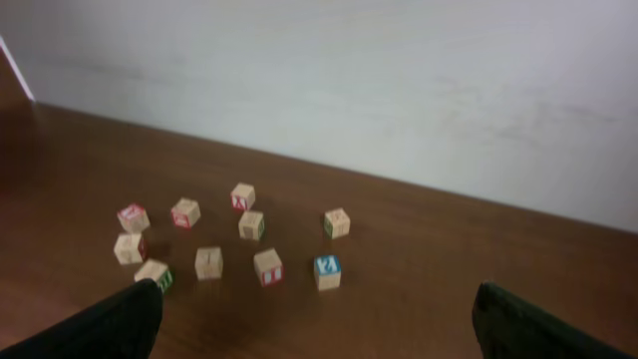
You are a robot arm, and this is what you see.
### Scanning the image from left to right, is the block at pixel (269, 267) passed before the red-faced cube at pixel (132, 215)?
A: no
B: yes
A: no

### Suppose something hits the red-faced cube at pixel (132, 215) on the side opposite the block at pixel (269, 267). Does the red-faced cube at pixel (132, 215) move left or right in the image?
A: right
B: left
A: right

